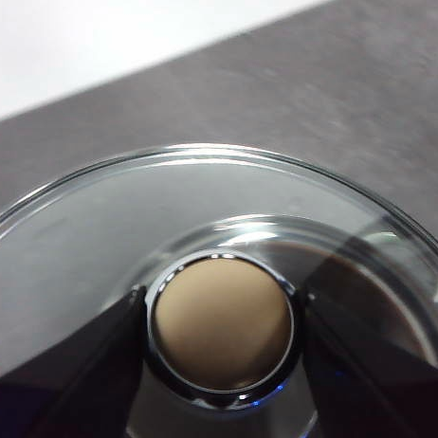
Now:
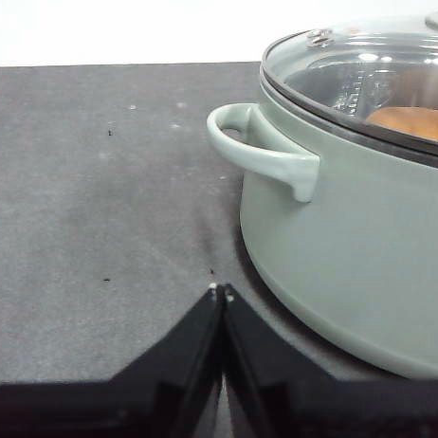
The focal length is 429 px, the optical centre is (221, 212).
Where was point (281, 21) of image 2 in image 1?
[129, 46]
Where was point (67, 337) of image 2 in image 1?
out of view
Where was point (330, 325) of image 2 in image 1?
out of view
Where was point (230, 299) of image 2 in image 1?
on the gripper
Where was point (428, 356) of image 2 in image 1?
out of view
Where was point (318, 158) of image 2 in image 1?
out of view
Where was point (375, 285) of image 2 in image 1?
out of view
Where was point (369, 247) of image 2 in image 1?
out of view
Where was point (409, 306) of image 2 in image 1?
out of view
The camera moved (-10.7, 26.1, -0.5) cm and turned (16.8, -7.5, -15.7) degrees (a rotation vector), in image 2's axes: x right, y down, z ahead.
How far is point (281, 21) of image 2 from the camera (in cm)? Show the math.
In image 1: (129, 46)
Lens distortion: small
Without the rotation = (129, 46) rotated by (-16.8, 7.5, 15.7) degrees = (218, 170)
Disparity in y = 170 - 21 = 149 px
Pixels from centre = 170 - 212 = -42 px
Depth = (focal length × move down - pixels from centre × move ahead) / disparity = (429 × 26.1 - (-42) × (-0.5)) / 149 = (11196.9 - 21) / 149 = 11175.9 / 149 = 75.0 cm
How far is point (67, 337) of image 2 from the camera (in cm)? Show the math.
In image 1: out of view, so can't triangulate
Depth ≈ 25.5 cm
